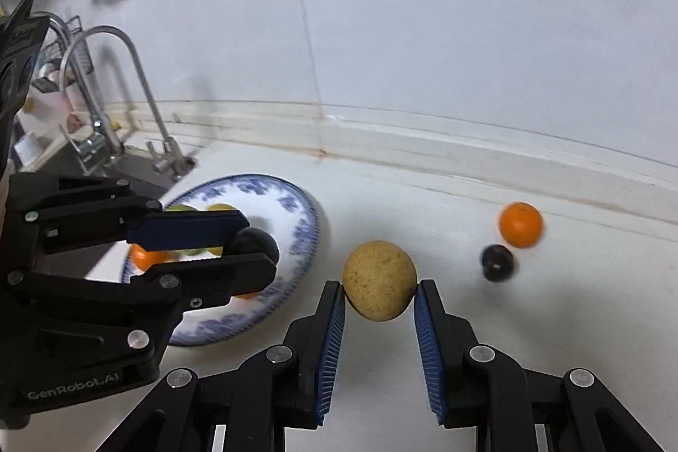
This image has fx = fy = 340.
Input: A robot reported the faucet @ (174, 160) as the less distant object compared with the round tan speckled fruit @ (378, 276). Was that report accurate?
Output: no
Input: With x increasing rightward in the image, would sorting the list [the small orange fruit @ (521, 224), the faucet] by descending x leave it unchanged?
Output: yes
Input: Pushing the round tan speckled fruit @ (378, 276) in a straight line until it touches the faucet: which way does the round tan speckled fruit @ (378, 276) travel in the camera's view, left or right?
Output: left
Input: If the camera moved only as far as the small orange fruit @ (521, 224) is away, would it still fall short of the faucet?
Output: yes
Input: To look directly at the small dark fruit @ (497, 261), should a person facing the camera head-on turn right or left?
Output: left
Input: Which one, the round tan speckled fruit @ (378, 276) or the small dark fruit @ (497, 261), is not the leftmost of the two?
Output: the small dark fruit
